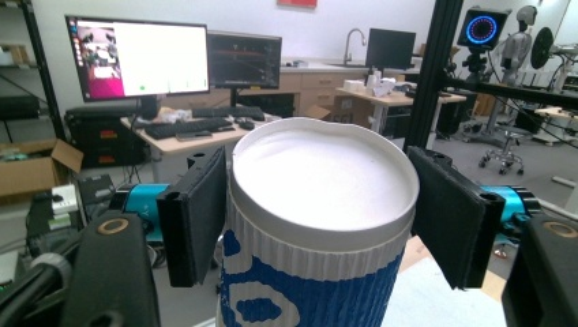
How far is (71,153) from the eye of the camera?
7.080 ft

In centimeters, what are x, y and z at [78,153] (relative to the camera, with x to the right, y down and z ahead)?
(-161.0, -7.5, 224.3)

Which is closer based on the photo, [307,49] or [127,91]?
[127,91]

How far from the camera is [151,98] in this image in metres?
1.54

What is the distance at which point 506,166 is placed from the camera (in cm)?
306.7

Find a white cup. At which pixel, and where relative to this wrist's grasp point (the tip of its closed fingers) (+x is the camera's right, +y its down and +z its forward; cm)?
(321, 225), offset (-0.1, 0.9, -3.6)

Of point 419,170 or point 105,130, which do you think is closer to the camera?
point 419,170

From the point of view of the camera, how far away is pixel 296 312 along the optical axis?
3.23 inches

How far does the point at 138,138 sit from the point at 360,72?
7.569 ft

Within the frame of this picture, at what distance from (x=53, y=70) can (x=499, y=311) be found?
292.7 centimetres

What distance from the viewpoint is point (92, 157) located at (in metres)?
2.38

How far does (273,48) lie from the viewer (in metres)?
1.88

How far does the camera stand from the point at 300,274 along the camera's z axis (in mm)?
78

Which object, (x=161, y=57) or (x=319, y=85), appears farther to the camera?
(x=319, y=85)

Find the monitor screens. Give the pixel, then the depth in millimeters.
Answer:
[139, 57], 1414 millimeters

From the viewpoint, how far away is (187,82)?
5.218ft

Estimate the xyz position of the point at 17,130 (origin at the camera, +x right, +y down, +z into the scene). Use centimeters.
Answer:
(-206.7, -25.0, 223.0)

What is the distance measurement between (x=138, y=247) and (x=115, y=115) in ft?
8.81

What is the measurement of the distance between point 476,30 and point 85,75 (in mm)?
1600
